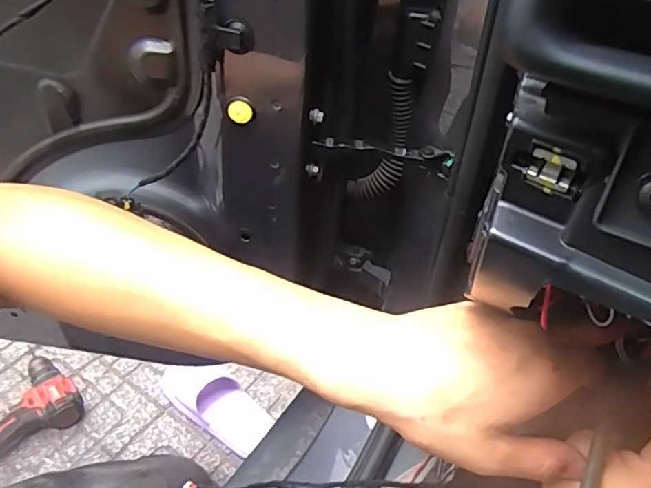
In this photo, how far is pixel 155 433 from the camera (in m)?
1.030

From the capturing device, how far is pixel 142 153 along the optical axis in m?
0.465

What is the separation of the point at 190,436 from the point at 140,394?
5.53 inches

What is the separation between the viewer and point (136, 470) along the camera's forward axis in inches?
31.37

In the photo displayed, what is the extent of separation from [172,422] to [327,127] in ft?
2.564

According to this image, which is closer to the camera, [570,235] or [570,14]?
[570,14]

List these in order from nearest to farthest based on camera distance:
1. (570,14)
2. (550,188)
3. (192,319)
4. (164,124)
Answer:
(570,14) → (550,188) → (192,319) → (164,124)

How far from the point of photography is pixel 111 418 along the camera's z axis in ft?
3.450

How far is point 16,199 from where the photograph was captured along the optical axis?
0.338 metres

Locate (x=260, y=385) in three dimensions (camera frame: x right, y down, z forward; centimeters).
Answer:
(-12.4, 27.4, 110.3)

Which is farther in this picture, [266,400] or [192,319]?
[266,400]

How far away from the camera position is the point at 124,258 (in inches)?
12.37

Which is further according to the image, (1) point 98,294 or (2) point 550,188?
(1) point 98,294

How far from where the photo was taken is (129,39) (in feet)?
1.282

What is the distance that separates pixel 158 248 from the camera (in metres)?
0.325

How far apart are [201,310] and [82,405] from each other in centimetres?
86.4

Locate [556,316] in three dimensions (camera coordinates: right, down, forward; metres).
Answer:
(0.124, 0.038, 0.283)

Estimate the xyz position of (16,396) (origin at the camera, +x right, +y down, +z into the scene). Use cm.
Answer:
(-57.4, 28.1, 108.8)

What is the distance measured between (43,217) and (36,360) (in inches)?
34.15

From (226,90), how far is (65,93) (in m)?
0.136

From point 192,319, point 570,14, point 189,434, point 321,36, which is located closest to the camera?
point 570,14

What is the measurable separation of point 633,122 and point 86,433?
1100mm

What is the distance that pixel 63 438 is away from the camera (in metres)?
1.021
